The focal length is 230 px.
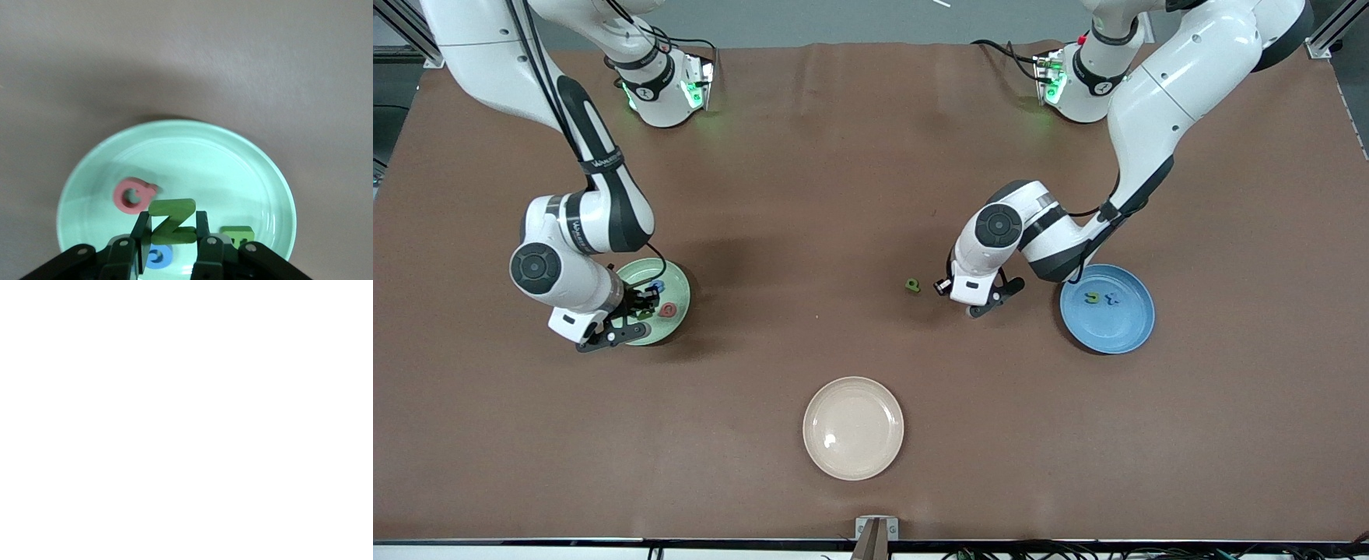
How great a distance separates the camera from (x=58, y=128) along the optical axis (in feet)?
0.623

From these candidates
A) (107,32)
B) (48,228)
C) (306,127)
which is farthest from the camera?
(48,228)

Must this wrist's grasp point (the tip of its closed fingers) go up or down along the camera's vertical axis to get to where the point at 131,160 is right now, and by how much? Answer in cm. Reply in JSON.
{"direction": "up", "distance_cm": 4.4}

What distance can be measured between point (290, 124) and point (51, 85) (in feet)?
0.657

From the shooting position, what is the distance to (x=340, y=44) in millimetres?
176

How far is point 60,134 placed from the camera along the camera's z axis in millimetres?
191

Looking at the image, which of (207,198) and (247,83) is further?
(207,198)

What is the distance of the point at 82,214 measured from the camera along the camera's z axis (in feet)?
0.624

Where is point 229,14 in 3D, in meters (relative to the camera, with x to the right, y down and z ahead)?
(0.032, -0.096, 0.170)

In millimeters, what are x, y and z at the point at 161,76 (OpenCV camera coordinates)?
(-21, -52, 181)

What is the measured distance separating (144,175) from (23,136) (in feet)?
0.355

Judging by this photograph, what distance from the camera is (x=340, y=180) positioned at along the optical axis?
205 millimetres

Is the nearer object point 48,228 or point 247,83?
point 247,83

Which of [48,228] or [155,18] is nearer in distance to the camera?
[155,18]

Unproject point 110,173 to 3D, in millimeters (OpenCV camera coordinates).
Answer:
(-65, 27, 188)

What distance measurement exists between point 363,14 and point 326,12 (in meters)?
0.028

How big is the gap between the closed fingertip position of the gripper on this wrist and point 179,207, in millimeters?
21

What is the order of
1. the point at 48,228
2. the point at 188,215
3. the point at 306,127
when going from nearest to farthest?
the point at 188,215 < the point at 306,127 < the point at 48,228

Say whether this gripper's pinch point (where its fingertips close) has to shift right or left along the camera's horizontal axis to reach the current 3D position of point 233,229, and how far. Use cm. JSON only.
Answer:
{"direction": "right", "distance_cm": 5.3}

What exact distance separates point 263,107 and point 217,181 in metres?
0.074

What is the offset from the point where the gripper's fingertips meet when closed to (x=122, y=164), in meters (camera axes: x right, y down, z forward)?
(-0.044, -0.040, 0.024)

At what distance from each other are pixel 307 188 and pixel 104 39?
8.52 inches

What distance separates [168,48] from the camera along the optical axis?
17.6 cm

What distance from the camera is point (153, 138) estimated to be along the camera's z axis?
0.181m

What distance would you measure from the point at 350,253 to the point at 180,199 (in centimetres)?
19.5

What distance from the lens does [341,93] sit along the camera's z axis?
0.186 m

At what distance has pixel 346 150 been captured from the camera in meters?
0.198
